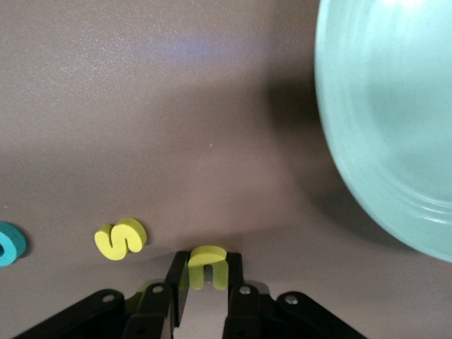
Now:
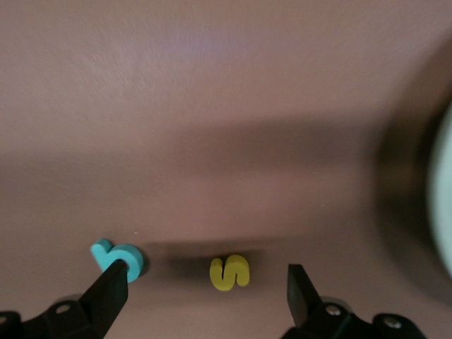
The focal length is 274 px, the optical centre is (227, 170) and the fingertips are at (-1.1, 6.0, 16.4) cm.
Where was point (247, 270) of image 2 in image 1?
[136, 233]
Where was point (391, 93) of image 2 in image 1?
out of view
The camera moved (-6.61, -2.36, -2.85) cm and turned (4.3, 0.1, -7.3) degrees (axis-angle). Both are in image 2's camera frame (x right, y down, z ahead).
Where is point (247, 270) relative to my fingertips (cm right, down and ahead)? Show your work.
In image 1: (136, 233)
Lens distortion: small
With the camera's turn undone = (136, 233) rotated by (-4.3, -0.1, 7.3) degrees = (125, 243)
Parallax in x = 125 - 247 = -122 px
Pixels from centre = 125 - 227 = -102 px
Depth = (focal length * move right - pixels from centre * move ahead) / parallax = (274 * (-6.61) - (-102) * (-2.85)) / (-122) = (-1811.14 - 290.7) / (-122) = -2101.84 / (-122) = 17.2 cm
Right of the camera = (x - centre x) * depth / focal length = (247 - 227) * 17.2 / 274 = 1.3 cm
Down from the camera = (y - centre y) * depth / focal length = (270 - 170) * 17.2 / 274 = 6.3 cm
From the fingertips = (right, down, depth) - fingertips = (1.3, 6.3, 17.2) - (-1.1, 6.0, 16.4) = (2.4, 0.3, 0.8) cm
Is that point where the fingertips would close? maybe
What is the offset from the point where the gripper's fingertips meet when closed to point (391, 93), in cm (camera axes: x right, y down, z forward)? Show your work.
In image 1: out of view, so can't triangulate
Depth ~ 14.8 cm
Right of the camera = (x - centre x) * depth / focal length = (391 - 227) * 14.8 / 274 = 8.9 cm
Down from the camera = (y - centre y) * depth / focal length = (93 - 170) * 14.8 / 274 = -4.2 cm
From the fingertips = (right, down, depth) - fingertips = (8.9, -4.2, 14.8) - (-1.1, 6.0, 16.4) = (10.0, -10.2, -1.6) cm
Is that point where the fingertips would close? no
